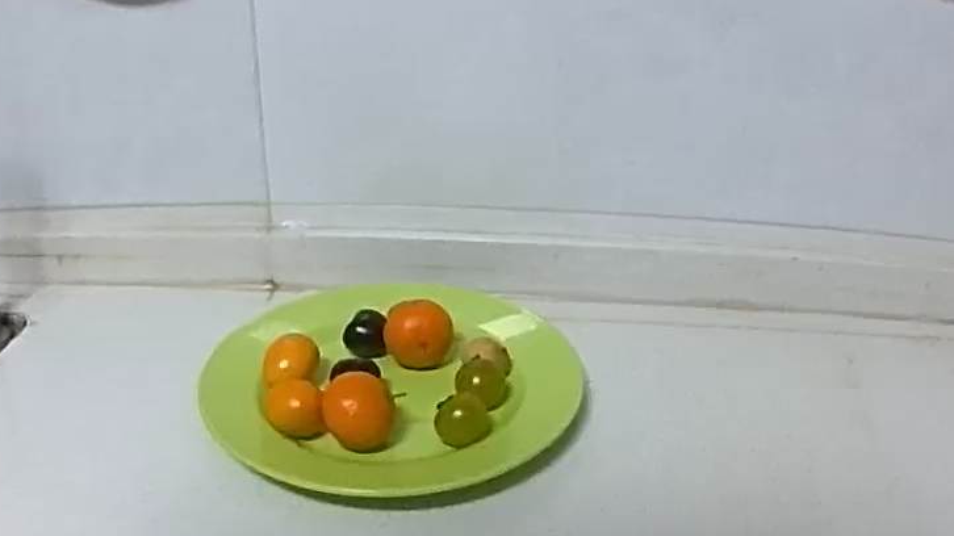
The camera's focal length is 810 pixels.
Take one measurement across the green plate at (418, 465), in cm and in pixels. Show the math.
Actual size ≈ 21.5 cm
Edges: (199, 392), (582, 392)
Apparent size = 582 - 199 = 383 px
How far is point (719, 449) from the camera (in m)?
0.422
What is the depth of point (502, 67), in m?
0.516
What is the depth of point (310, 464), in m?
0.401
